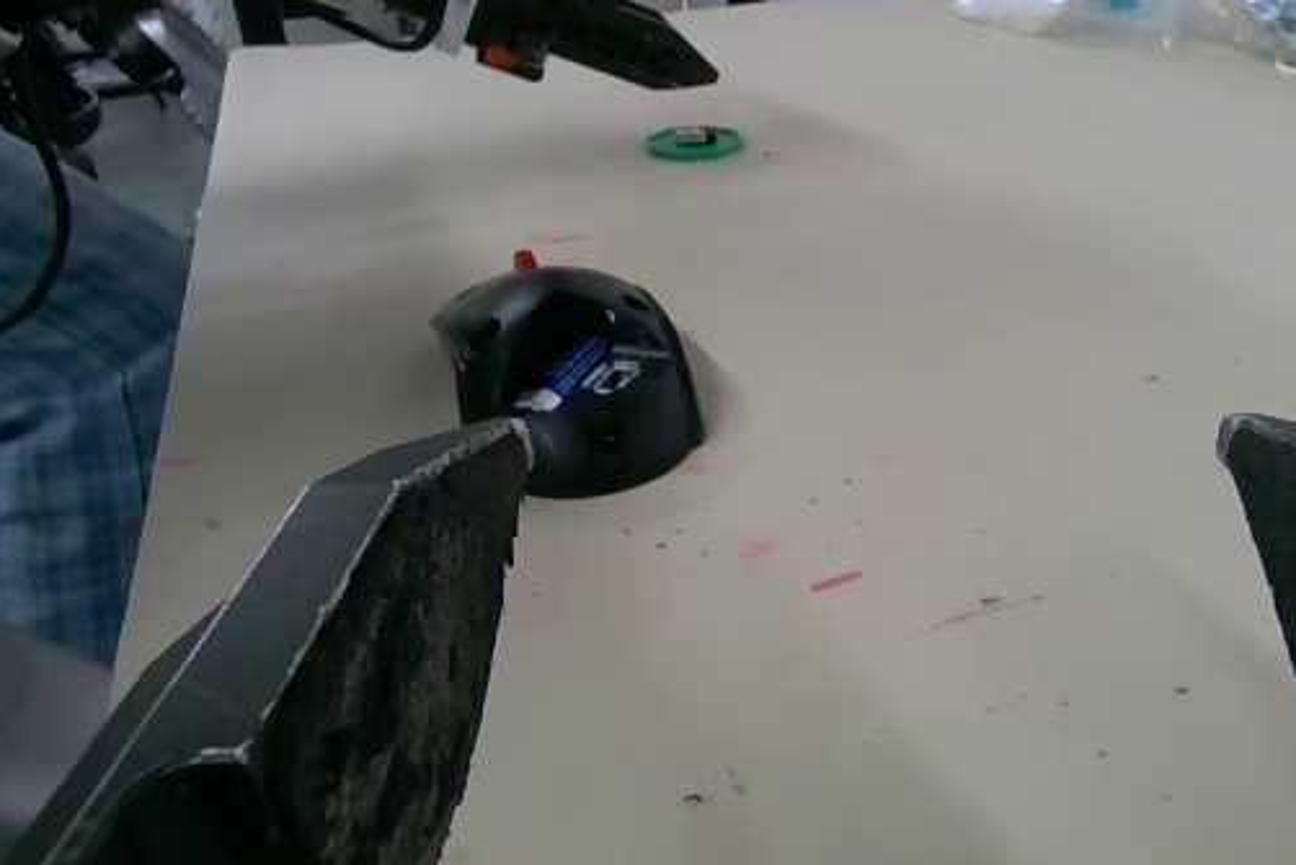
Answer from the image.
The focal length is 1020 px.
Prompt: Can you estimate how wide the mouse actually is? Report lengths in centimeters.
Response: 5.8cm

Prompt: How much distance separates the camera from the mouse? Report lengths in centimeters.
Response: 25.8cm

